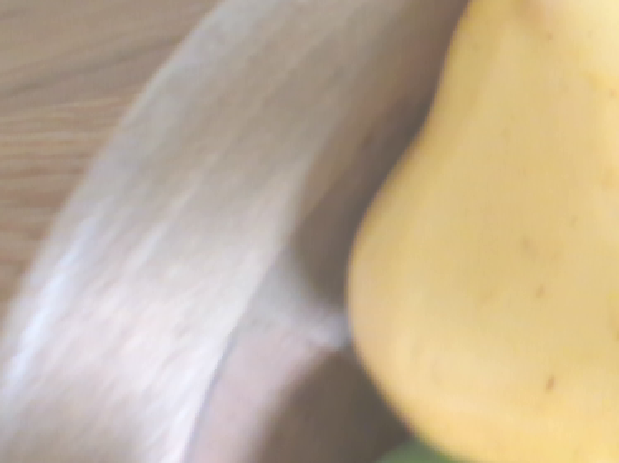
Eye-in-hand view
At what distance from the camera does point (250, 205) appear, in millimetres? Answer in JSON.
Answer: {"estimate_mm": 176}
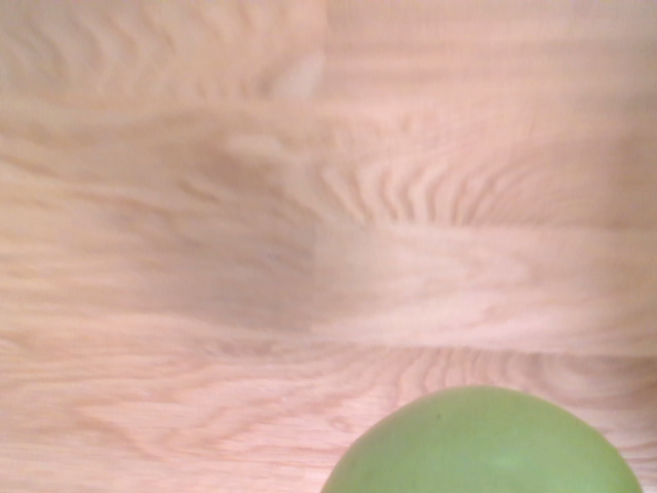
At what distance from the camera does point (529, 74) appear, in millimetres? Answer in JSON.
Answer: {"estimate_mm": 244}
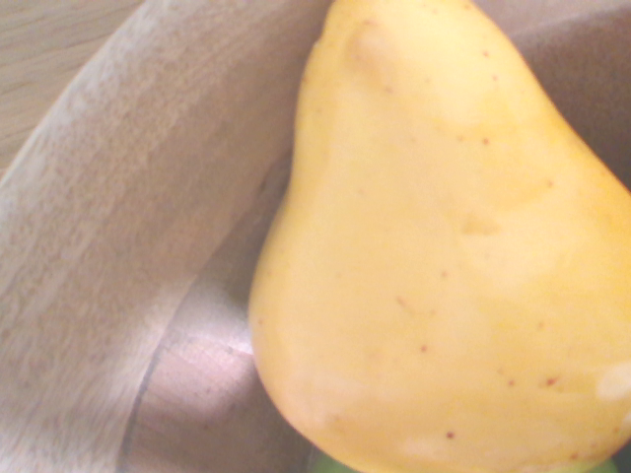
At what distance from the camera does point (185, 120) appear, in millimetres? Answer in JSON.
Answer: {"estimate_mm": 107}
